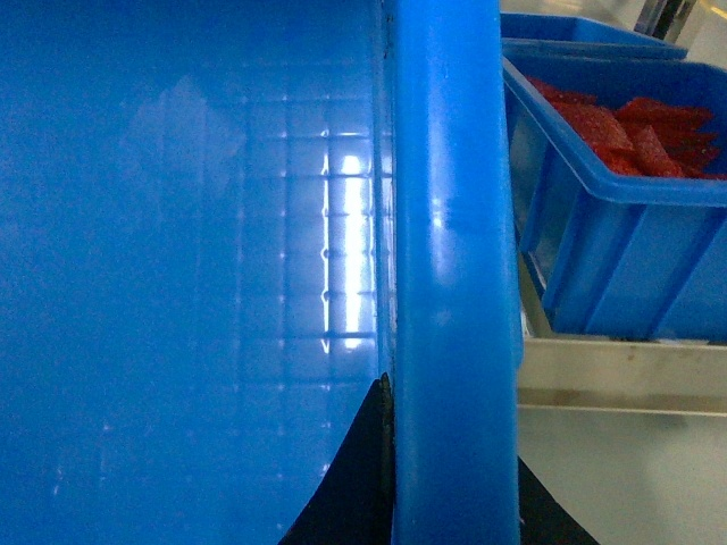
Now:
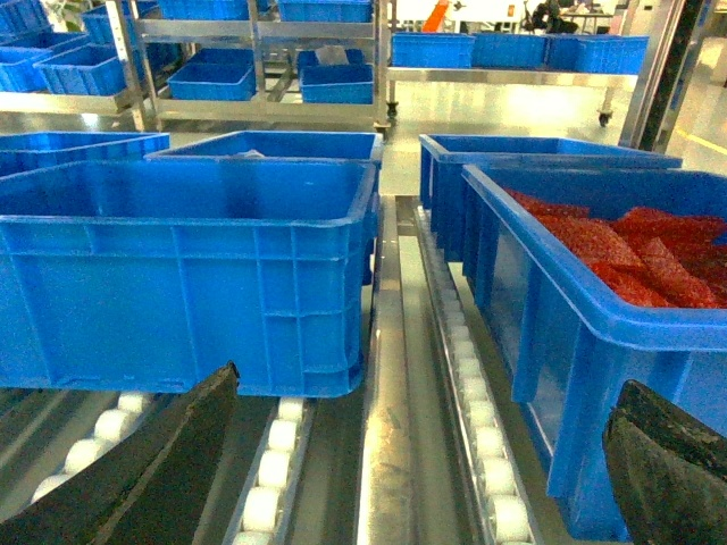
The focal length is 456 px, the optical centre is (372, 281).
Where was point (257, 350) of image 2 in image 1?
hidden
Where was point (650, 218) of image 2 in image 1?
[647, 107]
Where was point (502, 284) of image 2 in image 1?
[517, 164]
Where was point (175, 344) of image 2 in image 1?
hidden
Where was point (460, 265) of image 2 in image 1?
hidden
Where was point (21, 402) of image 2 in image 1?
hidden
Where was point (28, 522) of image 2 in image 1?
on the gripper
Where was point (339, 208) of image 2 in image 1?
hidden
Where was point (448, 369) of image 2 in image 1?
hidden
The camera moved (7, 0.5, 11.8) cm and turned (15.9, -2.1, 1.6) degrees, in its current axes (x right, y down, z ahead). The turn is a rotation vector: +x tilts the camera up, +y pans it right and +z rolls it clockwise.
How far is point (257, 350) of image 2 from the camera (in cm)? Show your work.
Match in image 1: hidden, so can't triangulate
Estimated depth ~ 38.4 cm
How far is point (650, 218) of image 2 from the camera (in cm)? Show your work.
Match in image 1: (647, 107)
Lens distortion: small
Corrected for the turn = (647, 107) rotated by (-15.9, 2.1, -1.6) degrees = (648, 232)
Parallax in y = 232 - 218 = 14 px
Pixels from centre = 232 - 281 = -49 px
Depth = (focal length * move down - pixels from centre * move ahead) / parallax = (456 * 0.5 - (-49) * 11.8) / 14 = (228 - (-578.2)) / 14 = 806.2 / 14 = 57.6 cm
